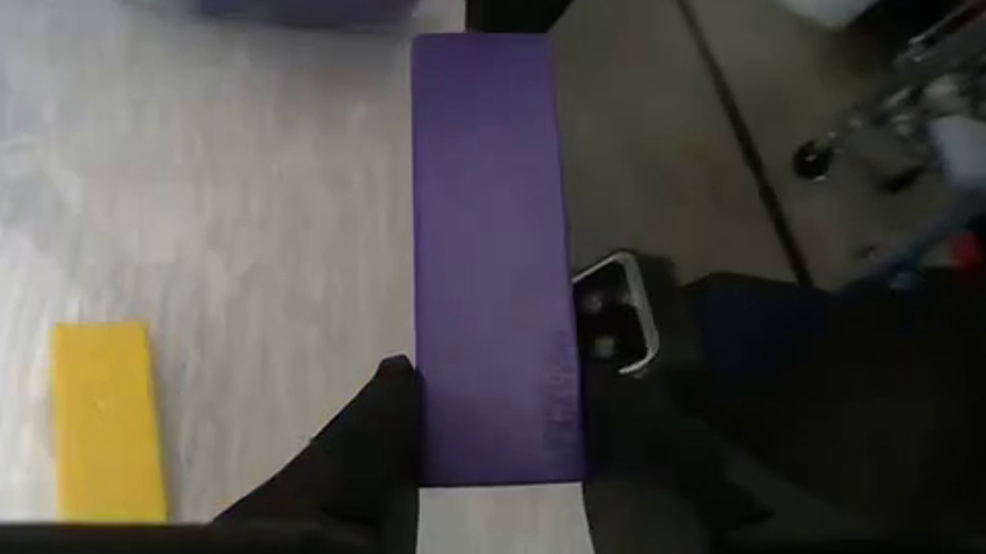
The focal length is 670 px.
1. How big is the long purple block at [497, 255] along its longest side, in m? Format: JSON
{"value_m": 0.075}
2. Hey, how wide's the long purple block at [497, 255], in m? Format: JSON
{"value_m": 0.024}
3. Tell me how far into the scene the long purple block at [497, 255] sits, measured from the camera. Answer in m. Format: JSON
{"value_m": 0.107}
